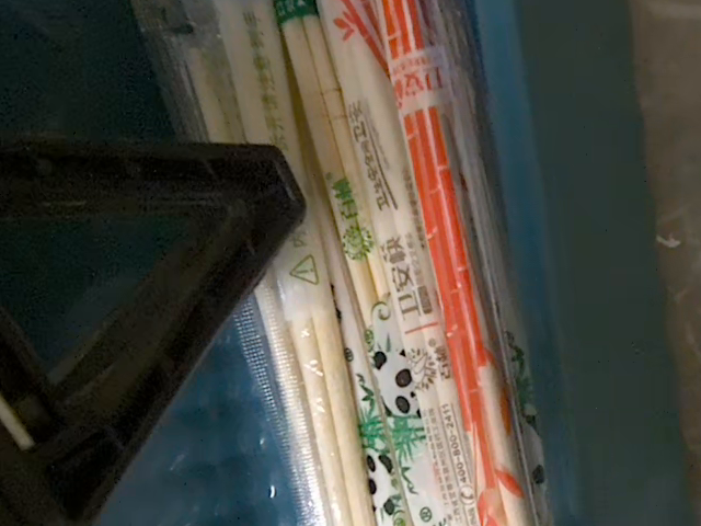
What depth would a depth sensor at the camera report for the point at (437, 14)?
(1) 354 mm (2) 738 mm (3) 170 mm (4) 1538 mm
3
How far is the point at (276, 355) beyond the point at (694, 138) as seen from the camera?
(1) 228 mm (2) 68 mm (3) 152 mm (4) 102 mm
2
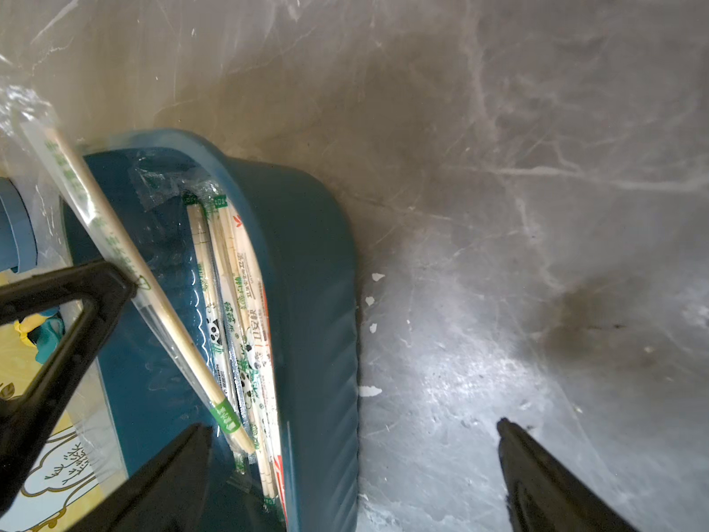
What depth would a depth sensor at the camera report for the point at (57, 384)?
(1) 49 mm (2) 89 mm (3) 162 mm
2
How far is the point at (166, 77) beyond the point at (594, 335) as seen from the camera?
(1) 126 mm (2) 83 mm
2
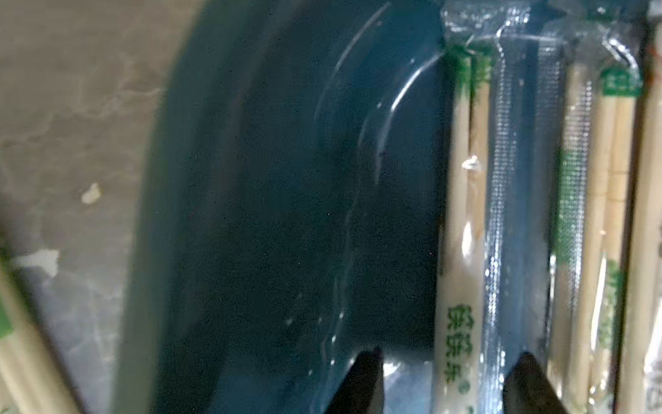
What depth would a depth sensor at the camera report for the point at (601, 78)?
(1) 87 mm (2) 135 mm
1
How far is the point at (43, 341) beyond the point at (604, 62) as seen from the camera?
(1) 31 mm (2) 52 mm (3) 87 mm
2
